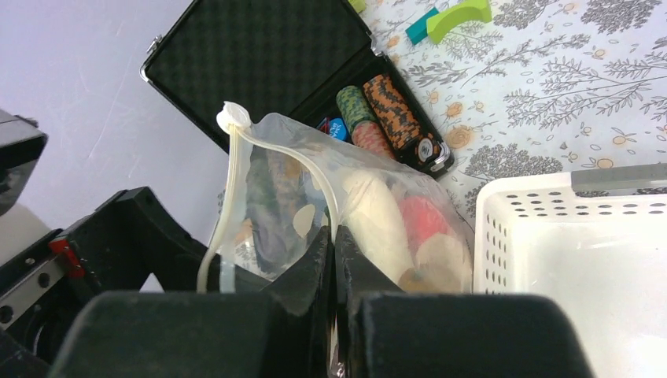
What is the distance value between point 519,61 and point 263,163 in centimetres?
34.1

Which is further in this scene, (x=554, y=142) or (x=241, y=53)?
(x=241, y=53)

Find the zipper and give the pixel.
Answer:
(234, 181)

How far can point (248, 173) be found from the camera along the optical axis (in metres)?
0.182

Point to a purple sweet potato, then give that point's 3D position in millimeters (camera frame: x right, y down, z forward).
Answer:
(270, 201), at (-35, 4, 182)

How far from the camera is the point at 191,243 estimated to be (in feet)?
0.668

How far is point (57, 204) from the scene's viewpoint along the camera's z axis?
0.526 meters

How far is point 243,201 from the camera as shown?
183mm

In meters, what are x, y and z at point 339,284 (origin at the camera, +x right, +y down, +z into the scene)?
(0.001, 0.023, 0.084)

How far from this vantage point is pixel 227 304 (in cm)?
3.3

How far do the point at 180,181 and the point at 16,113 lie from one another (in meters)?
0.255

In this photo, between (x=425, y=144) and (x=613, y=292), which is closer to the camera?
(x=613, y=292)

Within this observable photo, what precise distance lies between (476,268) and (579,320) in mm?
102

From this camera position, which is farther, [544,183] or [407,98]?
[407,98]

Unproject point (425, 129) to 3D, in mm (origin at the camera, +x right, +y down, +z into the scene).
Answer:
(102, -72, 389)

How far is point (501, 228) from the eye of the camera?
302 mm

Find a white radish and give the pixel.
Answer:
(377, 221)

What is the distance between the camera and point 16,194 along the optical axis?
0.147 meters

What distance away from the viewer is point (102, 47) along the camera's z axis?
0.544 m

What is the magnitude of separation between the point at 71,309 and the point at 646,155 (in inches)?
16.35

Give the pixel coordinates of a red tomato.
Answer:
(420, 216)
